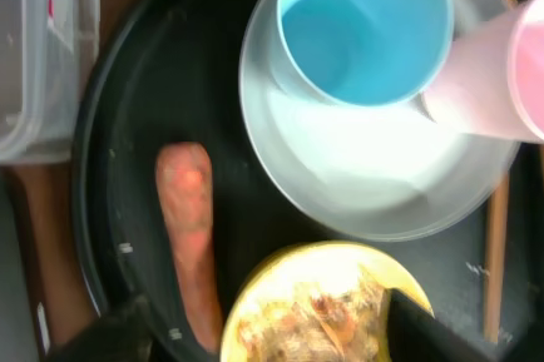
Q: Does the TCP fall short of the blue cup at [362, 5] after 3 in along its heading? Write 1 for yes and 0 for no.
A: 1
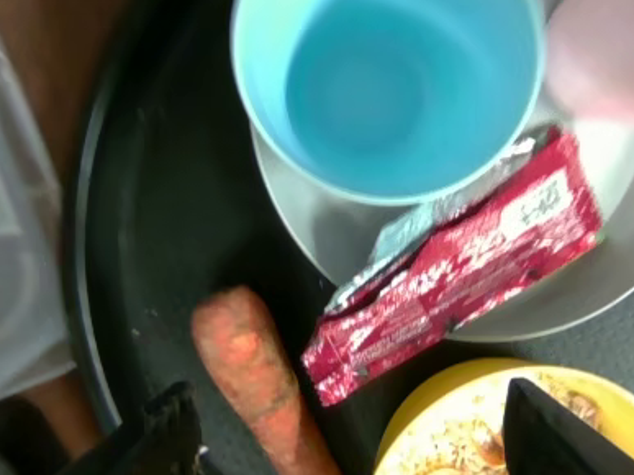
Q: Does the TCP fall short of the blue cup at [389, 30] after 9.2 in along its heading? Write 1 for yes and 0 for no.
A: 0
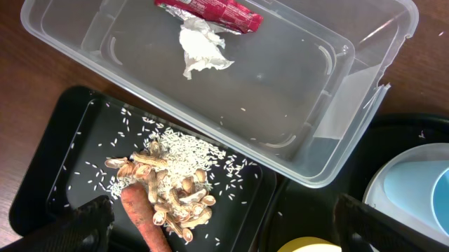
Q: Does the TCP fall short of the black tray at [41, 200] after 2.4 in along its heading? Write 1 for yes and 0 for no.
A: 1
